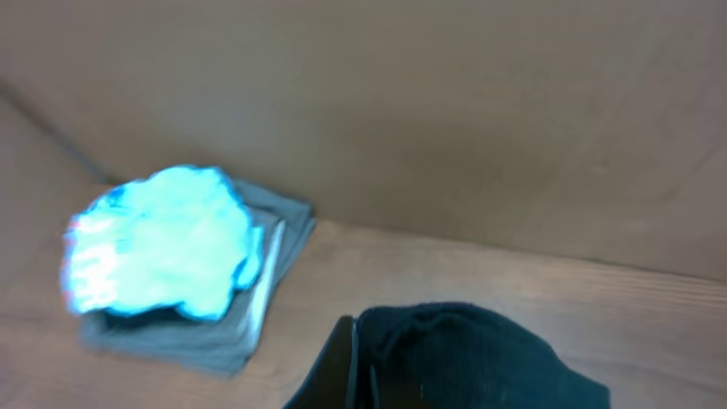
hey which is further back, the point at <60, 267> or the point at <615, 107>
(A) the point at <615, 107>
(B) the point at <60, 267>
B
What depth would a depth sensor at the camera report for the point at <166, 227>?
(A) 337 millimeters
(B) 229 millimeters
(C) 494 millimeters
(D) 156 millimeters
C
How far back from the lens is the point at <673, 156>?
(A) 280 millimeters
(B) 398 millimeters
B
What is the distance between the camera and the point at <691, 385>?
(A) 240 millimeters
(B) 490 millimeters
B
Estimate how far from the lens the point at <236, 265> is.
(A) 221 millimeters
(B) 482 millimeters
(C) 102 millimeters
B
